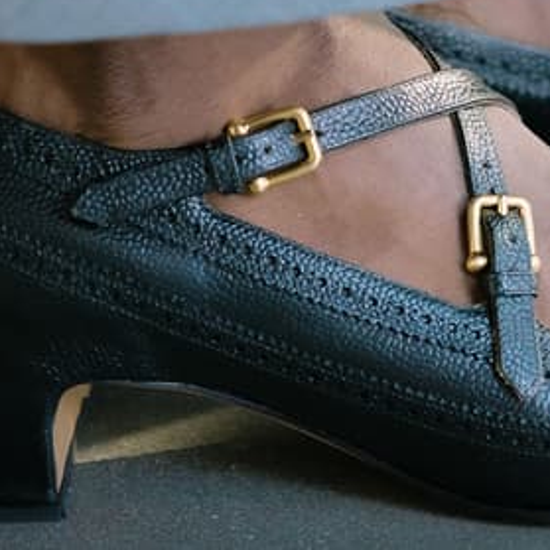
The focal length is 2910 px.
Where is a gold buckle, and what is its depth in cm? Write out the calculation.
Pixel: (298, 137)
Opposite edges: (231, 121), (320, 162)
Span in the image = √((320 − 231)² + (162 − 121)²) = 98 px
Real span ≈ 1.9 cm
Distance = focal length × real span / span in the image = 2910 × 1.9 / 98 = 56.4 cm
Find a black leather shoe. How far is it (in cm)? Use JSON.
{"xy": [304, 334], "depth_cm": 58.0}
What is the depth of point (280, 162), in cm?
56.9
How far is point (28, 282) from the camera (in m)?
0.573
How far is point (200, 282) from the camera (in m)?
0.575
